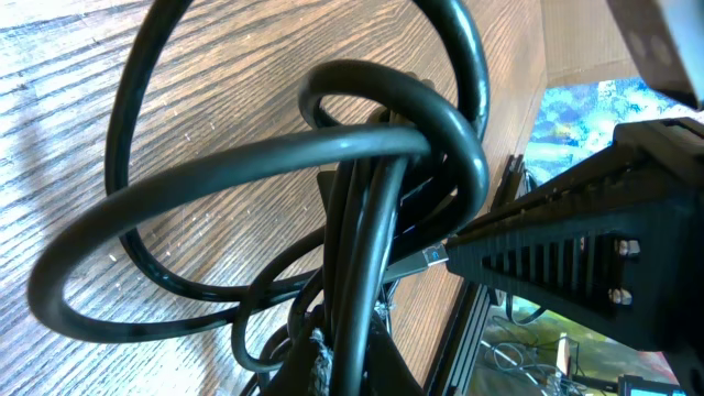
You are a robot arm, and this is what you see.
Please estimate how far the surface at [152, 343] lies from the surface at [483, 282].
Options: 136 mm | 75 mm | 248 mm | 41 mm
136 mm
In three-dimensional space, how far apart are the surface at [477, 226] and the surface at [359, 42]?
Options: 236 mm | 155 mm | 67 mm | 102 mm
155 mm
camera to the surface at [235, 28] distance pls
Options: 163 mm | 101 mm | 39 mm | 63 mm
163 mm
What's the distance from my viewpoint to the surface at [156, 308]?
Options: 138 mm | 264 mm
138 mm
